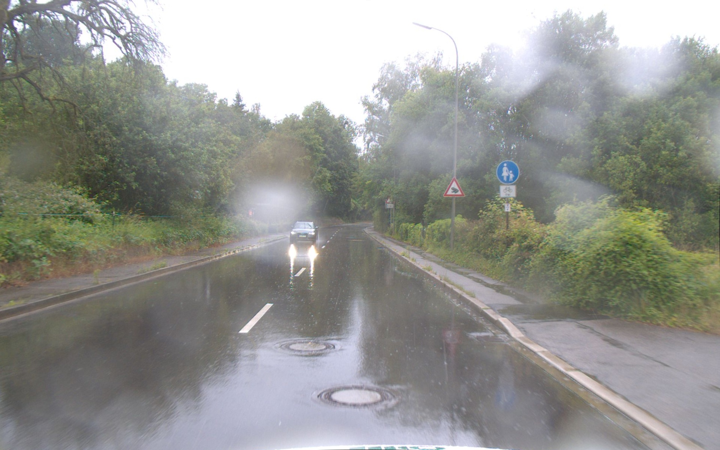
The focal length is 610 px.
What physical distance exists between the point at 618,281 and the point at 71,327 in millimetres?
12384

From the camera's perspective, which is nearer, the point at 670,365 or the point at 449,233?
the point at 670,365

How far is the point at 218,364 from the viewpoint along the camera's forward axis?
6533 mm

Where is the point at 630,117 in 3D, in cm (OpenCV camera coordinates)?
(1458, -542, 3331)

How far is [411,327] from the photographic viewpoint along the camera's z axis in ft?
29.9

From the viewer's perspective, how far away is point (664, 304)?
884 cm

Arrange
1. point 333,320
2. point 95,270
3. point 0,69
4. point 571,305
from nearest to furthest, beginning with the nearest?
1. point 333,320
2. point 571,305
3. point 95,270
4. point 0,69

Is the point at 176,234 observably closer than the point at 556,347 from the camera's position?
No

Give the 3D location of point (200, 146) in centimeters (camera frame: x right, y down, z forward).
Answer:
(-666, -287, 2430)

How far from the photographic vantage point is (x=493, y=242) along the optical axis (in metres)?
17.9

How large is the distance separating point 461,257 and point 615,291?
12.4 meters

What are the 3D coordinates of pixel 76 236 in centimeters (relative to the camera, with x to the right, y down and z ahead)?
(-750, 36, 1570)

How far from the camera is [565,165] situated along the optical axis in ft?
111

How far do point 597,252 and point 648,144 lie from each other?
22498mm

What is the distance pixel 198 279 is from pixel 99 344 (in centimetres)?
546

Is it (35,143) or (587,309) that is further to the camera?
(35,143)

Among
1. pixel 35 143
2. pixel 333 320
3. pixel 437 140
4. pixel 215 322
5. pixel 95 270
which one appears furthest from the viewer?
pixel 437 140

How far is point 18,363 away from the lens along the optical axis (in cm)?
1293

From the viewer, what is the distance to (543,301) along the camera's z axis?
11.3 m

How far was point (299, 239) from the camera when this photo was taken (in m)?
43.4

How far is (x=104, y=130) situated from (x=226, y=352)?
18297 mm

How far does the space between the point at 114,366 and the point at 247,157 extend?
28133 millimetres

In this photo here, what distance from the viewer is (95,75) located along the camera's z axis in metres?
24.3
